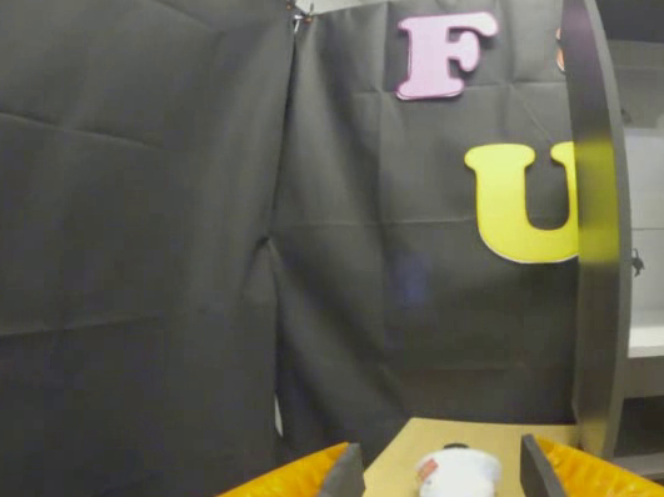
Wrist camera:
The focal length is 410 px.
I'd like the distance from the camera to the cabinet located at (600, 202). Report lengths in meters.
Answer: Looks like 0.469m.
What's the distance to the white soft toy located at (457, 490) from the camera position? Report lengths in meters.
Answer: It's roughly 0.466m from the lens.
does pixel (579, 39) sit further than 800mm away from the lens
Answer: No
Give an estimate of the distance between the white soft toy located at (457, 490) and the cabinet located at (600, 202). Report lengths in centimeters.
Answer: Around 53.1cm.
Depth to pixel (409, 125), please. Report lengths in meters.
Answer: Its depth is about 1.037m.
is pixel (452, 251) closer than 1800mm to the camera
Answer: Yes
